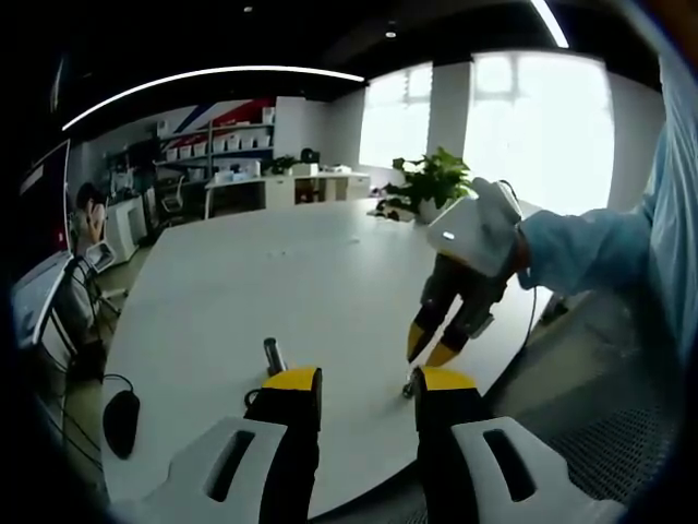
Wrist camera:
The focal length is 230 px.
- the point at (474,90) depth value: 1.9 m
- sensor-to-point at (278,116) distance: 4.2 m
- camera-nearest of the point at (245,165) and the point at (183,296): The point at (183,296)
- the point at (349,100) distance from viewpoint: 4.0 m
